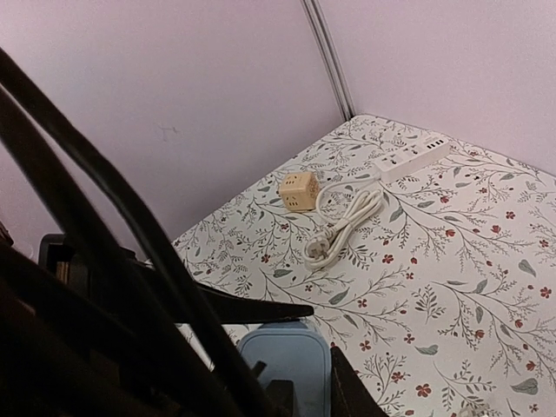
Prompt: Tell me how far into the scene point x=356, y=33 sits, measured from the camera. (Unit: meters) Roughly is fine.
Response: 0.59 meters.

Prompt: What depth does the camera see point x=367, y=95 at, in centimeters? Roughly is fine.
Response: 71 centimeters.

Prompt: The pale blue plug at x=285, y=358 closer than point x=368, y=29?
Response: Yes.

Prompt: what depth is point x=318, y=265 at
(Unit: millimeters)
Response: 432 millimeters.

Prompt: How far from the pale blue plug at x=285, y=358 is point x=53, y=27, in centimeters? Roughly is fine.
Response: 68 centimeters.

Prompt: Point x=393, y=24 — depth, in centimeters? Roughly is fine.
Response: 49 centimeters.

